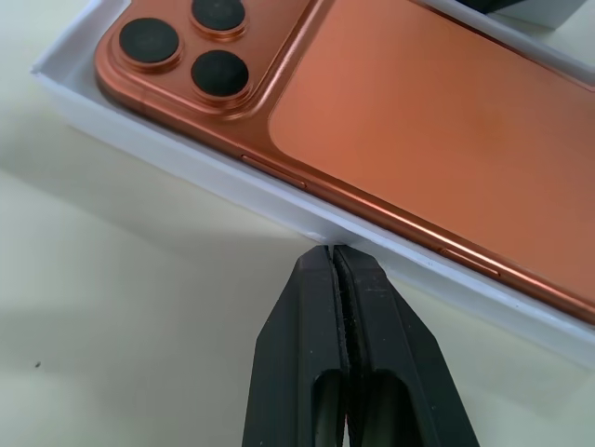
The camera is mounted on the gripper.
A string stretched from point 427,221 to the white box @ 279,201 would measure 3.6cm.
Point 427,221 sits 8.7cm from the camera.
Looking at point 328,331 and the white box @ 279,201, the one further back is the white box @ 279,201.
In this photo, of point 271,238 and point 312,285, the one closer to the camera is point 312,285.
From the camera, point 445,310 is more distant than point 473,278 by 2.1cm.
